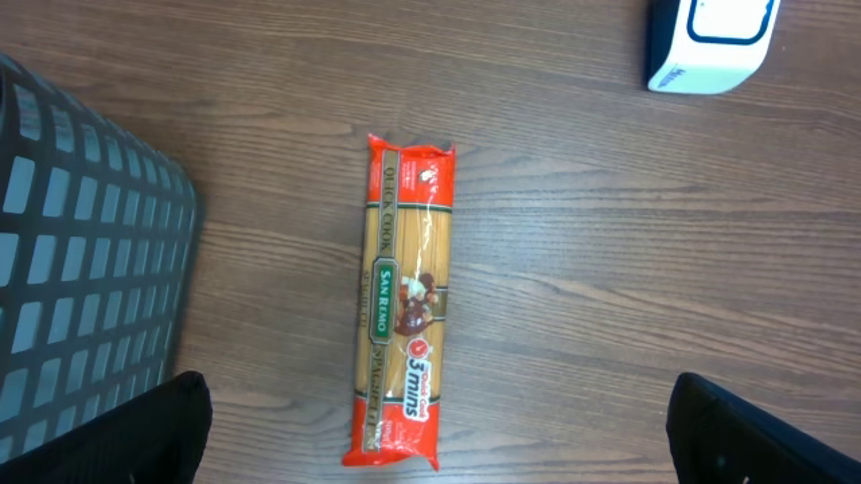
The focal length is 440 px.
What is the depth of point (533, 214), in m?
0.449
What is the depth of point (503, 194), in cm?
45.0
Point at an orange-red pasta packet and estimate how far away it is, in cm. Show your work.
Pixel: (410, 186)
Opposite edges: (360, 301), (445, 306)
Apparent span = √((445 - 360)² + (306 - 301)²) = 85 px
Actual span ≈ 8.1 cm
Depth = focal length × actual span / apparent span = 440 × 8.1 / 85 = 41.9 cm
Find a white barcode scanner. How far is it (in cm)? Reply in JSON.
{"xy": [709, 39], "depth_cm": 39.1}
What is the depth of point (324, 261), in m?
0.444
